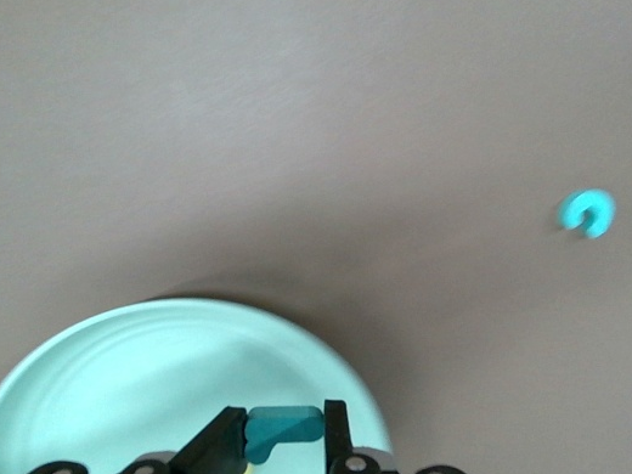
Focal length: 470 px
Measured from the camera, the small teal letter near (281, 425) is 0.147 meters away.
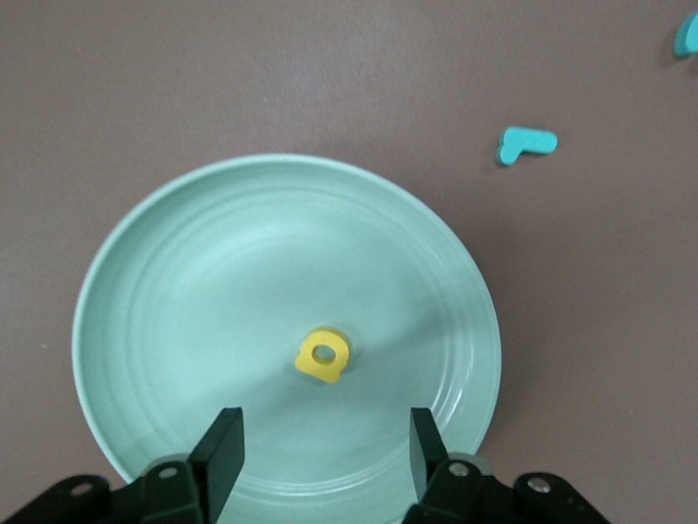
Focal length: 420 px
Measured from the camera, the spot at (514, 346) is 0.222 meters away.
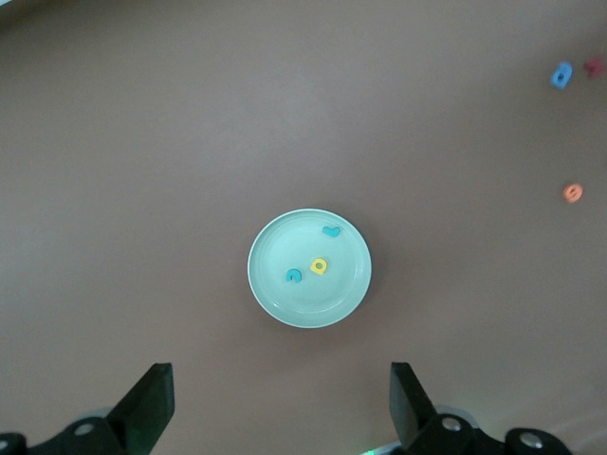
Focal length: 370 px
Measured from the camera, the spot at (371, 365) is 0.644 meters away.
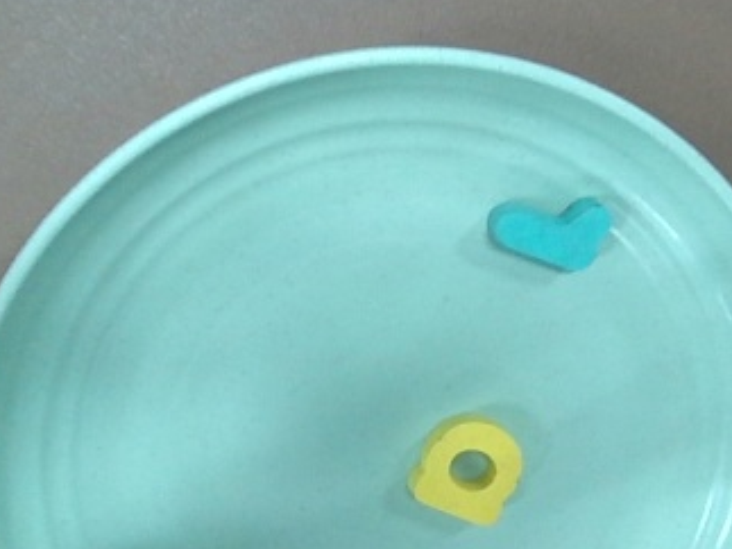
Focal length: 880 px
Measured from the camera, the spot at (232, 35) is 0.199 meters away.
